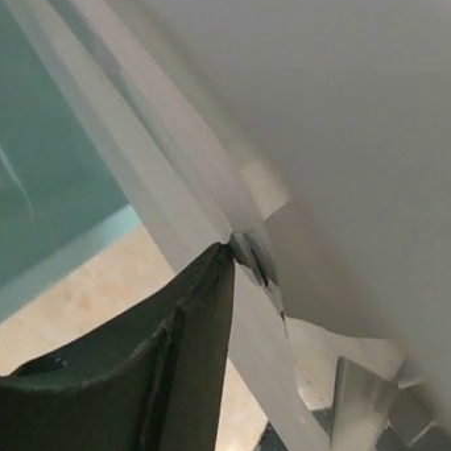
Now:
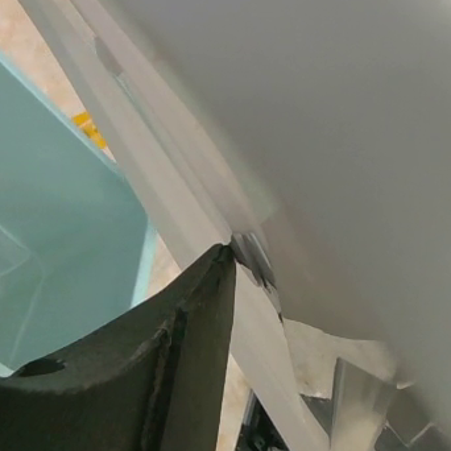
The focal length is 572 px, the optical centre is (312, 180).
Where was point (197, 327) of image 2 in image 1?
on the gripper
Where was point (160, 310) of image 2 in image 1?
on the gripper
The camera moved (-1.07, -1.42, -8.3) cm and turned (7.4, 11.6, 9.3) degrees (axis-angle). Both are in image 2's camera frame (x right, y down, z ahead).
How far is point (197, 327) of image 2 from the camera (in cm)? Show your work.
Match in image 1: it moves with the camera, so can't triangulate
Depth ≈ 8.8 cm
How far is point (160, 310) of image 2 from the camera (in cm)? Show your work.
Match in image 1: it moves with the camera, so can't triangulate
Depth ≈ 9.2 cm
